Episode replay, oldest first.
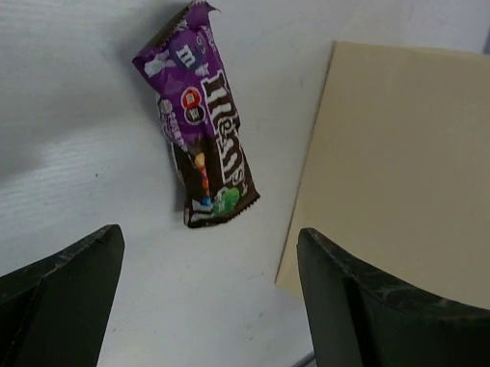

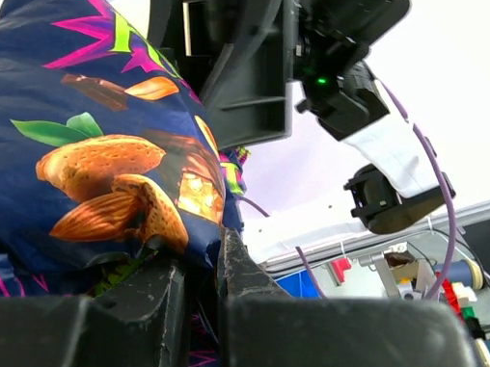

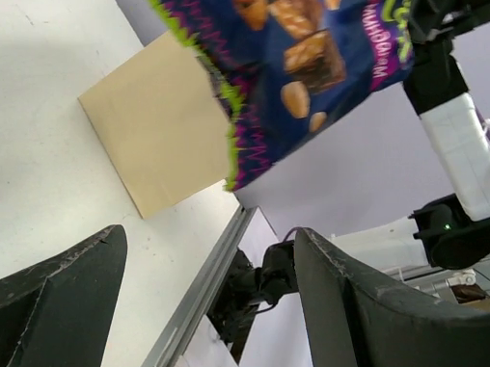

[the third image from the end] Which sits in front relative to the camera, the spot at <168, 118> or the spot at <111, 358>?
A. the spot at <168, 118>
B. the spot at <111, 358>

A. the spot at <168, 118>

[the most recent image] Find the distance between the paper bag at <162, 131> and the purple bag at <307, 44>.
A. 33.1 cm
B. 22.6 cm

A. 33.1 cm

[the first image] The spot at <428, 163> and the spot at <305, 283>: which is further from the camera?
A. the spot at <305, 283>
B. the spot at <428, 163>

B. the spot at <428, 163>

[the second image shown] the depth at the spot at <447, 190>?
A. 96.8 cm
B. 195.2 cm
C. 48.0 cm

C. 48.0 cm

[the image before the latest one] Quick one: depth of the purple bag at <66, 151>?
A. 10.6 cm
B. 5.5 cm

A. 10.6 cm

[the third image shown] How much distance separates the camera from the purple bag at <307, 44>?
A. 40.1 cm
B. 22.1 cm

B. 22.1 cm

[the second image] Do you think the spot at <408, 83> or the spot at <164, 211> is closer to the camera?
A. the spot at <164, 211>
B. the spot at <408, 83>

A. the spot at <164, 211>

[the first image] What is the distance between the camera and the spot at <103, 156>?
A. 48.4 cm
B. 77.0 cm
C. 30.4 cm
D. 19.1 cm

D. 19.1 cm

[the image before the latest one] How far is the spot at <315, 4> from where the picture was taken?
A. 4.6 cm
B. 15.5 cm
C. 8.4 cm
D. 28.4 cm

D. 28.4 cm

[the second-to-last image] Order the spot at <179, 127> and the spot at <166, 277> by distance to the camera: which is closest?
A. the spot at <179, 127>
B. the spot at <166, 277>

B. the spot at <166, 277>

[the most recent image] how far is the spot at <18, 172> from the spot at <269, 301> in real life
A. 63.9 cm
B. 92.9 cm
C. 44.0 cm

C. 44.0 cm

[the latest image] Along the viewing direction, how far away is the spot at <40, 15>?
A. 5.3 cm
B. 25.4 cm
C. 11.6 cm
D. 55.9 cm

D. 55.9 cm

